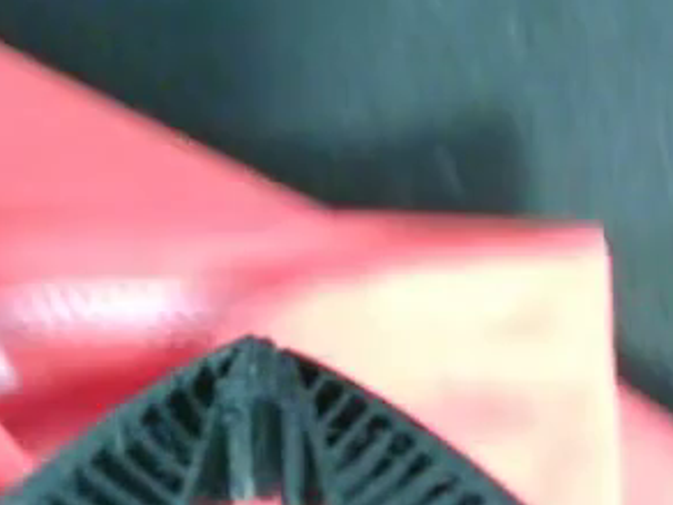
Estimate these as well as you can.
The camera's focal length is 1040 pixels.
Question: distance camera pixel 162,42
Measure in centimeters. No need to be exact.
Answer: 17 cm

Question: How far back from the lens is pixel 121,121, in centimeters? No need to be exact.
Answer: 17 cm

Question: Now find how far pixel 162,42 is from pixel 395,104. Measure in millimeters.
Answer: 41 mm

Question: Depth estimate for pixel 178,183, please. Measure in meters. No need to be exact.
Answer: 0.17 m

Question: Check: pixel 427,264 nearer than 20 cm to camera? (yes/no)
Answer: Yes

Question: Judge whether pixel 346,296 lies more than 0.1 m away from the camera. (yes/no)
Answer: Yes

